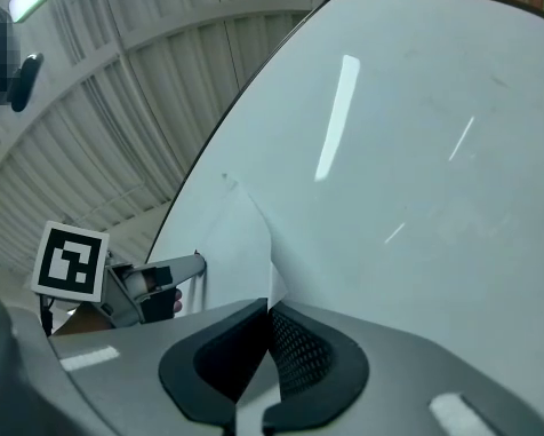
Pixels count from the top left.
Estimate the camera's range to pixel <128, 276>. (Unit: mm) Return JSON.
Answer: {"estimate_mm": 138}
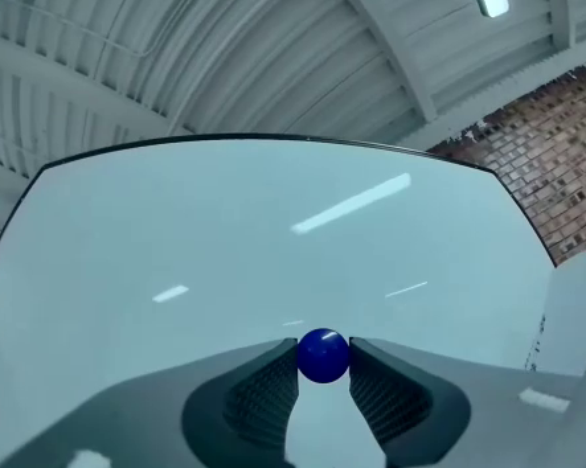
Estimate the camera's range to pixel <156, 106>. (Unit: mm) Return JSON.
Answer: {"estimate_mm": 1170}
